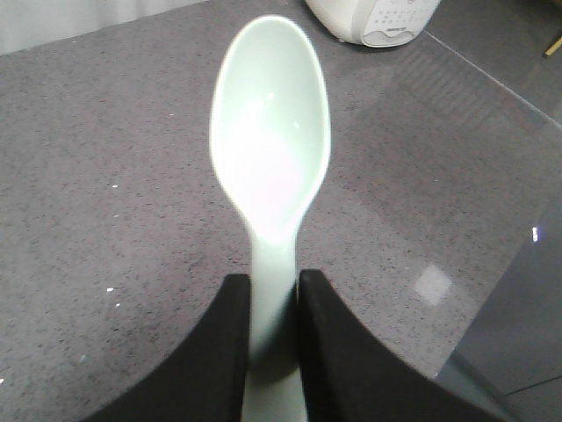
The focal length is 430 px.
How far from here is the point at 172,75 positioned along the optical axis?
24.75 inches

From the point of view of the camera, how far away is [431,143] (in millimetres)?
678

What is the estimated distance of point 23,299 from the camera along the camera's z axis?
0.397m

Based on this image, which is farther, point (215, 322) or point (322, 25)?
point (322, 25)

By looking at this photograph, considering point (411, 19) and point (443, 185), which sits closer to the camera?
point (443, 185)

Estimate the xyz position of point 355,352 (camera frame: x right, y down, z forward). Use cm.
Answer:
(1.5, 2.9, 7.9)

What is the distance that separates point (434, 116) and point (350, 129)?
16.7 cm

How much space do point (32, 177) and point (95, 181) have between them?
63 millimetres

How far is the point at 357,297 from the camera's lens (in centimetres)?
48.2

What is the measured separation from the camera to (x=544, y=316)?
101.4cm

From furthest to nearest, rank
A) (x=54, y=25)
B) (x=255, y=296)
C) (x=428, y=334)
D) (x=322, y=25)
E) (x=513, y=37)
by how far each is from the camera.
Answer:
(x=513, y=37)
(x=322, y=25)
(x=54, y=25)
(x=428, y=334)
(x=255, y=296)

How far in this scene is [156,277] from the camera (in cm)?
43.7

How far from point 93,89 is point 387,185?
41.3 centimetres

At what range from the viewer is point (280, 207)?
141 millimetres

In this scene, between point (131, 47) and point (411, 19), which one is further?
point (411, 19)

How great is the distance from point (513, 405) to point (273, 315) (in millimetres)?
1425

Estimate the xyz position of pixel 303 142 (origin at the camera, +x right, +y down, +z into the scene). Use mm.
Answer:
(11, -17, 153)

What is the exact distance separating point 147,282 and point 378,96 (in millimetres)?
483

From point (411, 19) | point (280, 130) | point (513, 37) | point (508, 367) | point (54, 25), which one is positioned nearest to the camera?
point (280, 130)

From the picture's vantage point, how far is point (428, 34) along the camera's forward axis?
879 millimetres

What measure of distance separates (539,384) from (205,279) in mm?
1082

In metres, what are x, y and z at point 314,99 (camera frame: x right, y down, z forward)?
(0.015, -0.033, 0.154)

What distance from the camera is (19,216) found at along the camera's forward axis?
44.3 centimetres
